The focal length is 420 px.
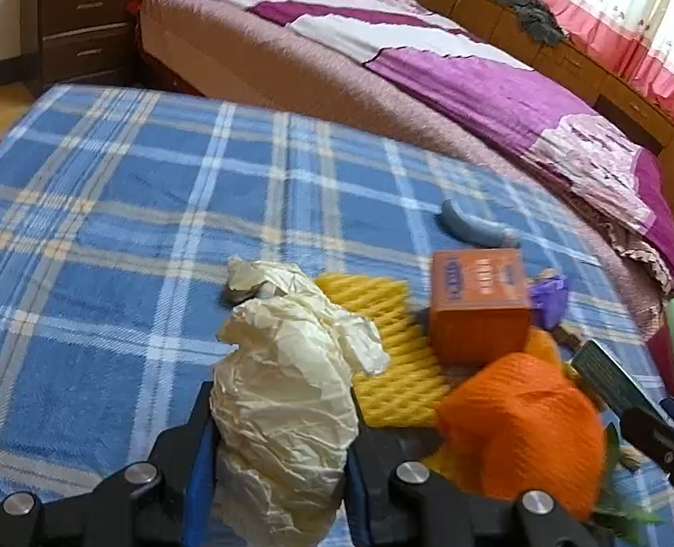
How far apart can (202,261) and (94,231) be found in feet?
0.206

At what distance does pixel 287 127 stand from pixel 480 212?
7.28 inches

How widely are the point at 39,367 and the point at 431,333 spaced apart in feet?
0.591

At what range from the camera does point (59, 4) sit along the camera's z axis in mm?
964

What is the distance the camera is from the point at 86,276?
0.574 feet

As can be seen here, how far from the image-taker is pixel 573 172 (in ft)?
2.380

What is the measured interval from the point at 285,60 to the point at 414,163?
0.727m

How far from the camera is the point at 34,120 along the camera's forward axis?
240mm

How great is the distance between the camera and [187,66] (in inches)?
45.94

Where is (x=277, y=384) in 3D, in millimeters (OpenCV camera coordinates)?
(-13, 24, 88)

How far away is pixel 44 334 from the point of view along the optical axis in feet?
0.483

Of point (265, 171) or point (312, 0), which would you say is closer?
point (265, 171)

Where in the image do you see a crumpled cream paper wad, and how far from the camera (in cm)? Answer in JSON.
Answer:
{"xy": [288, 417], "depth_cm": 8.4}

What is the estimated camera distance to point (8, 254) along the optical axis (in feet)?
0.539

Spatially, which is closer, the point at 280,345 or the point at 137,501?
the point at 137,501

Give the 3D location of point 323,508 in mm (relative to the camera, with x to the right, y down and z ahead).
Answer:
(-2, 52, 83)

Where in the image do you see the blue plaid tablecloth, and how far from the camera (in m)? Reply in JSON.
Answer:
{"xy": [84, 260], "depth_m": 0.181}

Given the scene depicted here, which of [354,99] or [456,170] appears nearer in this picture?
[456,170]

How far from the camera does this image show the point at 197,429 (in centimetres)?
8.4
